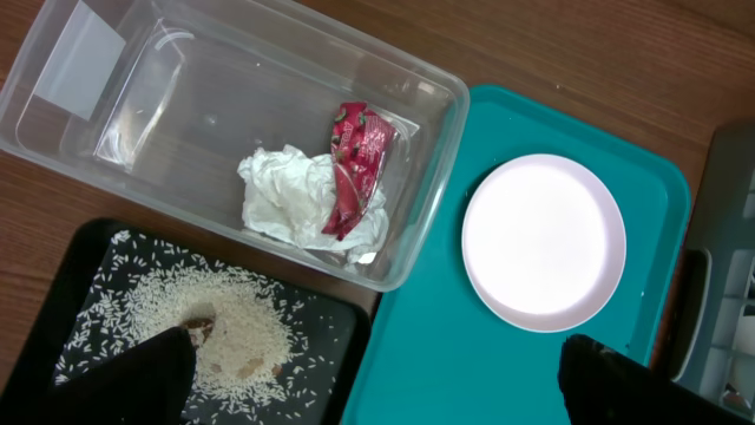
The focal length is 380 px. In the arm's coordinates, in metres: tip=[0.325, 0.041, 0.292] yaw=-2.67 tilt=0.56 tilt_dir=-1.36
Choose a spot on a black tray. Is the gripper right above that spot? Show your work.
Black tray: pixel (87, 259)
Where the gripper would land: (333, 276)
Error right in the image ~ -0.224 m
Error up in the image ~ 0.011 m
Image right, in the arm's axes = (cos(yaw), sin(yaw)) = (cos(-2.67), sin(-2.67)) = (-0.891, -0.454)
Image up, in the arm's axes = (-sin(yaw), cos(yaw)) = (0.454, -0.891)
Move = error right * image right + error up * image up = -0.224 * (-0.891, -0.454) + 0.011 * (0.454, -0.891) = (0.205, 0.092) m
New position = tip + move = (0.325, 0.041) + (0.205, 0.092) = (0.530, 0.133) m
Length of the move = sqrt(0.205**2 + 0.092**2) = 0.225 m
Lined up (within 0.02 m)? 0.225 >= 0.02, so no
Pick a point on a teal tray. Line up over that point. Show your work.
Teal tray: pixel (457, 370)
Where the gripper would land: (333, 276)
Error right in the image ~ 0.134 m
Error up in the image ~ -0.101 m
Image right, in the arm's axes = (cos(yaw), sin(yaw)) = (cos(-2.67), sin(-2.67)) = (-0.891, -0.454)
Image up, in the arm's axes = (-sin(yaw), cos(yaw)) = (0.454, -0.891)
Move = error right * image right + error up * image up = 0.134 * (-0.891, -0.454) + (-0.101) * (0.454, -0.891) = (-0.165, 0.029) m
New position = tip + move = (0.325, 0.041) + (-0.165, 0.029) = (0.160, 0.070) m
Length of the move = sqrt((-0.165)**2 + 0.029**2) = 0.168 m
Already lined up (within 0.02 m)? 0.168 >= 0.02, so no
